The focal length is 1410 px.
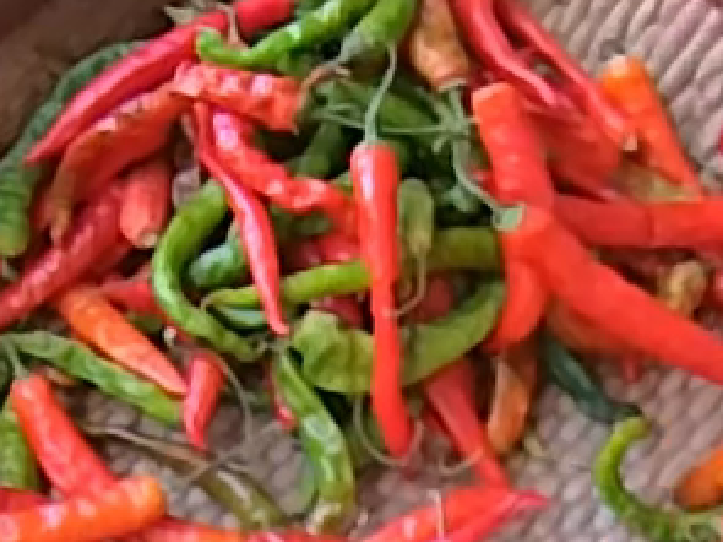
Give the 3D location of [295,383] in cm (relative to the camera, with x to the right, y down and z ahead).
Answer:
(-2.2, 3.6, 45.7)

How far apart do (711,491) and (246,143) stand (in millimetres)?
186

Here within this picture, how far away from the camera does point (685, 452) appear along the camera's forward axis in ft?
1.603

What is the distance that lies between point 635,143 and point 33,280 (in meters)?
0.220

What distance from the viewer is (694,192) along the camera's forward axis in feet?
1.715

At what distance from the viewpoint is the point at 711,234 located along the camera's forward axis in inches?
19.70

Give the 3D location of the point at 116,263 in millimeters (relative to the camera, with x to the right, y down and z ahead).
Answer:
(-89, -3, 505)

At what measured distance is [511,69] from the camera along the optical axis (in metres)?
0.491

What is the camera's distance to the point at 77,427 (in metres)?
0.471

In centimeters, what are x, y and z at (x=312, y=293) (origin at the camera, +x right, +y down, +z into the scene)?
(-1.6, 0.7, 45.7)

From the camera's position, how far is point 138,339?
1.576 ft

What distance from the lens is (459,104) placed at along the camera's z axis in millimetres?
472

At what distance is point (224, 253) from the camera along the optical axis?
462 mm

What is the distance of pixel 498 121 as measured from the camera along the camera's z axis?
0.464 meters
